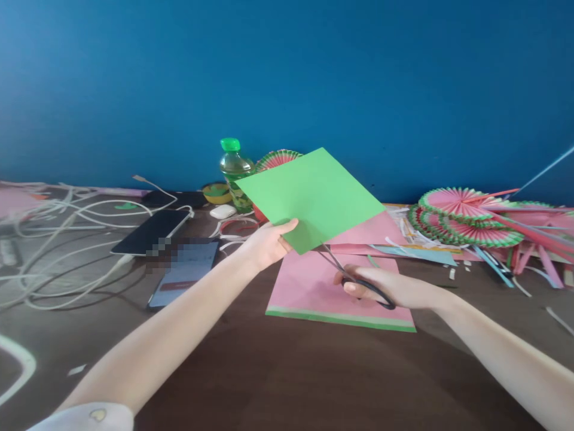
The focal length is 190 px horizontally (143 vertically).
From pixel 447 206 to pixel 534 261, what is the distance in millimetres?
222

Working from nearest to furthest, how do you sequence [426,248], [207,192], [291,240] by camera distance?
[291,240]
[426,248]
[207,192]

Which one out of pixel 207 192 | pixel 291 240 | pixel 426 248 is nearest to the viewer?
pixel 291 240

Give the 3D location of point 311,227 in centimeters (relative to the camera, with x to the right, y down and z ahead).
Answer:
(3.9, 2.4, 28.9)

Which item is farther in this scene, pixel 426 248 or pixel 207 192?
pixel 207 192

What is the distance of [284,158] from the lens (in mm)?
402

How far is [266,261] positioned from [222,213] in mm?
246

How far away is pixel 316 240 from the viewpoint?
284mm

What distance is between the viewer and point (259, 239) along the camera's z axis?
263 millimetres

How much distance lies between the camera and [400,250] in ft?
1.142

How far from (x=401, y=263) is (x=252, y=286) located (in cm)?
26.9

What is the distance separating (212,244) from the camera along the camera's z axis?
389mm

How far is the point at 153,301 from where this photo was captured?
0.990 feet

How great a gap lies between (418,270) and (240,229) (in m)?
0.368

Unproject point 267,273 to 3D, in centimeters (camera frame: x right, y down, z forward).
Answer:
(-3.0, 12.3, 30.7)

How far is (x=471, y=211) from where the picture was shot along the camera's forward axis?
1.079 feet

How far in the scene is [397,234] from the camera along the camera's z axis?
38.7cm

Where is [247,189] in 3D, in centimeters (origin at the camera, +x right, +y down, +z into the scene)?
(-5.8, -5.2, 29.8)

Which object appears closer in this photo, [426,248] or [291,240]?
[291,240]

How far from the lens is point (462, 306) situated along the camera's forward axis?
0.597 ft

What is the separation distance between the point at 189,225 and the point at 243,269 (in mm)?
268

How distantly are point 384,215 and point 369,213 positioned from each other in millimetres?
188
